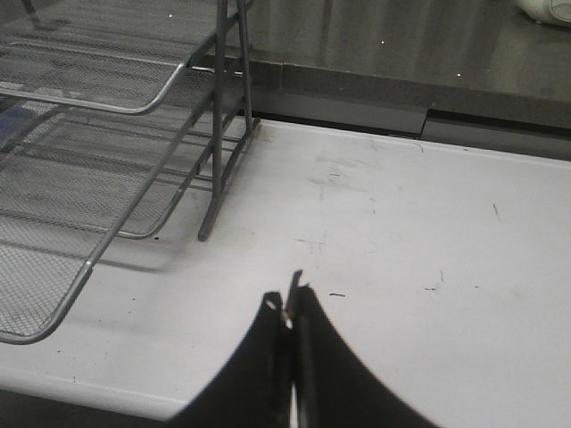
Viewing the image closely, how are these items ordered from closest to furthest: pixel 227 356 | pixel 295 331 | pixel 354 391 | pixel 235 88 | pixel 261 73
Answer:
1. pixel 354 391
2. pixel 295 331
3. pixel 227 356
4. pixel 235 88
5. pixel 261 73

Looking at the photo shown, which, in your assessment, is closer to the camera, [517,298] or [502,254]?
[517,298]

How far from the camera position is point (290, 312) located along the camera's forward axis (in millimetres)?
98

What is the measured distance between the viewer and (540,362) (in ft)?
1.268

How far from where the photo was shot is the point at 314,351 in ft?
0.269

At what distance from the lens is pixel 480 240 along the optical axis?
0.511 m

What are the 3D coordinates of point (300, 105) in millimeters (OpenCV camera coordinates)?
(27, -152, 682)

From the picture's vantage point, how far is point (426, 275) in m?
0.460

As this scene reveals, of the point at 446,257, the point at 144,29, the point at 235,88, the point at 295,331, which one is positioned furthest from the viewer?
the point at 235,88

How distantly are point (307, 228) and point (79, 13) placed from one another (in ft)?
1.264

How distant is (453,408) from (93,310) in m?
0.312

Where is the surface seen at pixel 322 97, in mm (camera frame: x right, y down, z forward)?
(60, -161, 668)

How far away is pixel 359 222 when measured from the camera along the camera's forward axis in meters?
0.520

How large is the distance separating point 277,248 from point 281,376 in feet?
1.302

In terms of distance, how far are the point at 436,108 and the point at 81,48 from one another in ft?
1.548

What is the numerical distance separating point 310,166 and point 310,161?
0.013 metres

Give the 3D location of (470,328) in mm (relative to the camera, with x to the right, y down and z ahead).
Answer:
(174, 115, 410)

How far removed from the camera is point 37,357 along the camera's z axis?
0.354 meters

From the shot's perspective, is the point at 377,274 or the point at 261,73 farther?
the point at 261,73

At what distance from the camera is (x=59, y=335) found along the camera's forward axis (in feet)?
1.215

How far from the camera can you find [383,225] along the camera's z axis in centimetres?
51.9

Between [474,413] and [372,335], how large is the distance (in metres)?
0.096

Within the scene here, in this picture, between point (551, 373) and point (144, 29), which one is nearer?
point (551, 373)
